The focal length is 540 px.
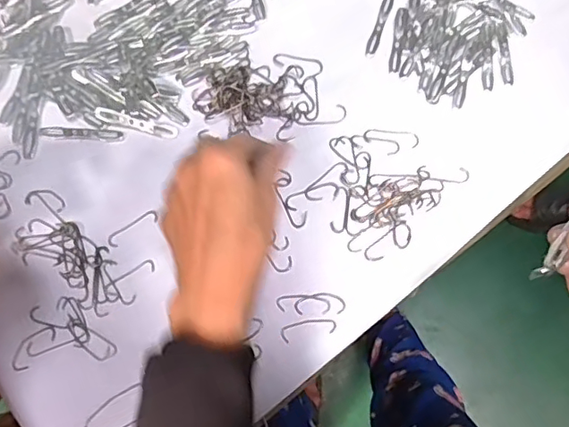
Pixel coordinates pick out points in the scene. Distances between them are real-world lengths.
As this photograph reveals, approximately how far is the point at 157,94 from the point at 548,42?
14.06 inches

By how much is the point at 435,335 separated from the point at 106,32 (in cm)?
92.5

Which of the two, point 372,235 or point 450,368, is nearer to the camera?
point 372,235

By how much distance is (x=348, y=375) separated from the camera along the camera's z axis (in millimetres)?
1135

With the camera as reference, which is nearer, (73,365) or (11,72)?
(73,365)

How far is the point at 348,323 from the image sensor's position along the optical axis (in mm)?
406

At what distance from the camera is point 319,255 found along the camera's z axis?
427 mm

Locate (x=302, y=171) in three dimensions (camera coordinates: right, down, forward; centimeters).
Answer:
(1.6, -3.5, 45.1)

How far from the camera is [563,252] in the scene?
0.248 meters

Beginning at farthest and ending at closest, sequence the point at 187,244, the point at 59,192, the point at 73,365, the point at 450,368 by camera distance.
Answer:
1. the point at 450,368
2. the point at 59,192
3. the point at 73,365
4. the point at 187,244

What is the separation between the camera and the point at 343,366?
1.141 m

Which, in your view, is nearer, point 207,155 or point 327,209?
point 207,155

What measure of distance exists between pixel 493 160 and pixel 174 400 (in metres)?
0.318

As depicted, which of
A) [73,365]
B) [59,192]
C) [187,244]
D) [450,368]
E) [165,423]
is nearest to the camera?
[165,423]

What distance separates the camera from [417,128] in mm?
461

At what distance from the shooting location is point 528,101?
47.0 cm

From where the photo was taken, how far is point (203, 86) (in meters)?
0.479

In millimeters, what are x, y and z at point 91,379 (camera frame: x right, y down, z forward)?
(-142, 123, 405)

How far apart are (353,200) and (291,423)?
0.950 ft

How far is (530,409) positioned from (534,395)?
0.117 ft

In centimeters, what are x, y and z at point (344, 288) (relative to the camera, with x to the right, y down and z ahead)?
(4.8, 5.9, 41.5)

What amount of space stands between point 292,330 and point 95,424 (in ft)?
0.514

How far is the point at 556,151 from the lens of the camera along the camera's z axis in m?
0.452
